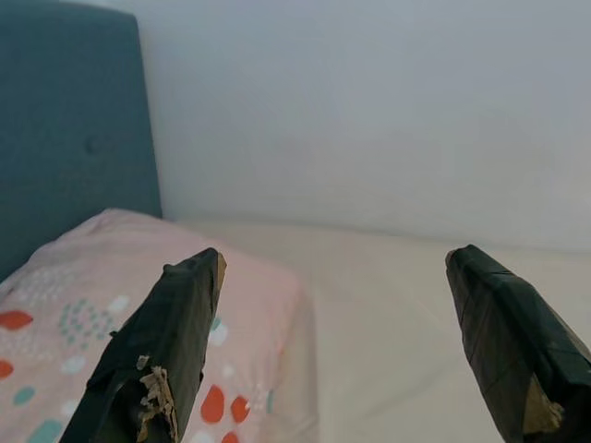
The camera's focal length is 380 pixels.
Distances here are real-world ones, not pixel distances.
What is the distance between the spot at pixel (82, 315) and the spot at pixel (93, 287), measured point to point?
4.2 cm
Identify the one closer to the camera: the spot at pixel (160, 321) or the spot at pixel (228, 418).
The spot at pixel (160, 321)
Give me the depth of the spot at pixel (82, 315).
39.4 cm
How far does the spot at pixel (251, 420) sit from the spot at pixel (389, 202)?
60.1 cm
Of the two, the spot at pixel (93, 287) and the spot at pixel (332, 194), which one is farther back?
The spot at pixel (332, 194)
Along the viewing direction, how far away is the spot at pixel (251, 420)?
40.3 cm
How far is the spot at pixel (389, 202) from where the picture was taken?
88.0 cm
